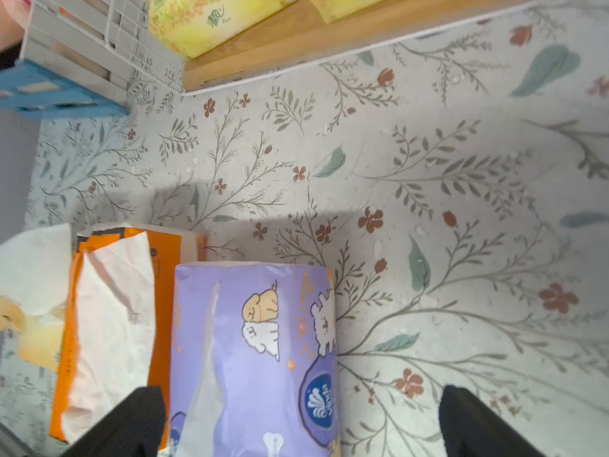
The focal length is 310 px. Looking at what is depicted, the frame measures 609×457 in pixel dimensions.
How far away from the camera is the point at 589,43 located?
0.550 ft

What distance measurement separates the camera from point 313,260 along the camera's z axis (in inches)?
9.12

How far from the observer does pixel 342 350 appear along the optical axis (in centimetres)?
21.1

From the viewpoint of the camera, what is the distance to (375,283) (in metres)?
0.206

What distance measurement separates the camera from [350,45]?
23.2cm

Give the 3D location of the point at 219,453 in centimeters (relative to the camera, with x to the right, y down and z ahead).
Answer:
(-4.7, 11.7, 17.3)

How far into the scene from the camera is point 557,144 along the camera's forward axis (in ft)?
0.552

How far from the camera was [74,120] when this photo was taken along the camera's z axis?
0.456 metres

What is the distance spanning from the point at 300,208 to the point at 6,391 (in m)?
0.529

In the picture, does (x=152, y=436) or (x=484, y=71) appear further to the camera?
(x=484, y=71)

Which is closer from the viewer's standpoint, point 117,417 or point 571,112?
point 117,417

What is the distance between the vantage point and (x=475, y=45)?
19.6 centimetres

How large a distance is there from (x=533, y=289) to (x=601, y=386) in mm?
47

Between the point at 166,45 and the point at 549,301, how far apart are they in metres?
0.337

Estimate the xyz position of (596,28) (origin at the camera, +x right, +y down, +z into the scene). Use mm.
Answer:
(154, -98, 167)

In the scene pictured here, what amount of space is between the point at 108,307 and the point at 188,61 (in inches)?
9.07

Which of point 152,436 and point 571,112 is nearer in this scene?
point 152,436

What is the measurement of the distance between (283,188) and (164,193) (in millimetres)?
150

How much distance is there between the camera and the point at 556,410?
154mm

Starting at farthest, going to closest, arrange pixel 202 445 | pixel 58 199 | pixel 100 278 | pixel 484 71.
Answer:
pixel 58 199
pixel 100 278
pixel 484 71
pixel 202 445

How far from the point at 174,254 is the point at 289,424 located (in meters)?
0.150

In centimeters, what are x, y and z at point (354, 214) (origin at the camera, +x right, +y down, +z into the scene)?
(3.5, -0.9, 22.0)

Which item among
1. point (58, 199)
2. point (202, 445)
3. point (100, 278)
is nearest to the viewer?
point (202, 445)
